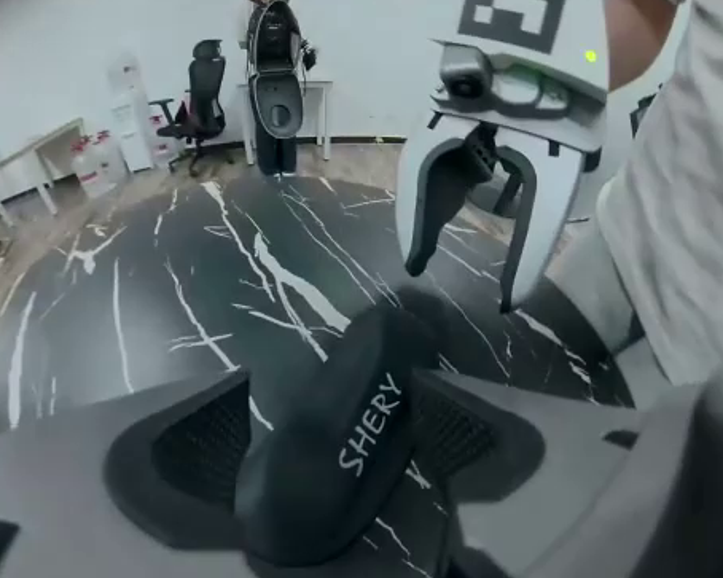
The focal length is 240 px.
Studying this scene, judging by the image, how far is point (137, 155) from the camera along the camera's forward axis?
159.8 cm

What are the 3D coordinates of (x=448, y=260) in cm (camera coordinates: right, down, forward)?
(10.1, -3.2, 27.3)

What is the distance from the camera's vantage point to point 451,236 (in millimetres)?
304

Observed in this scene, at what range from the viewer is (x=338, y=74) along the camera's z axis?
1845mm

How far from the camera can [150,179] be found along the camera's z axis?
1.628 meters

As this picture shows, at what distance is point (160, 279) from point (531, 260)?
0.312 metres

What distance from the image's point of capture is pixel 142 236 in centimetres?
23.4

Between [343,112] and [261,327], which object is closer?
[261,327]

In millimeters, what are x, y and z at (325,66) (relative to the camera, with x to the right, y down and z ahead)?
(-292, -2191, 1749)

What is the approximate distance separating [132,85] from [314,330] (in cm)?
302.7

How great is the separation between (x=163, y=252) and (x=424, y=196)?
11.23 inches

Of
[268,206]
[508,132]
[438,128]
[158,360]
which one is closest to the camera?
[508,132]

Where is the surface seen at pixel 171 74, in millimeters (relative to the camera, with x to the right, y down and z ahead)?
(-1846, -2107, 1344)

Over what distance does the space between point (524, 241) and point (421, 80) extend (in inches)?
121.64

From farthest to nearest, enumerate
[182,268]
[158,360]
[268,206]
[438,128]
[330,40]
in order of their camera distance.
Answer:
[330,40], [268,206], [182,268], [158,360], [438,128]

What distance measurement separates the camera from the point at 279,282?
0.222 m

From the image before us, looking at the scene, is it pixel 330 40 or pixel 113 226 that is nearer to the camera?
pixel 113 226

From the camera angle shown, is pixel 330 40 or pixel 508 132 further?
pixel 330 40

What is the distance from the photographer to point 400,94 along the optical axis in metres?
2.175

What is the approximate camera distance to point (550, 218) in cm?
10.8

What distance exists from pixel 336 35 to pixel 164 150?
82.99 inches

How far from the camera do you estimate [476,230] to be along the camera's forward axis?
32.4 cm

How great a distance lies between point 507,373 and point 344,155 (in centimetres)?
242.0
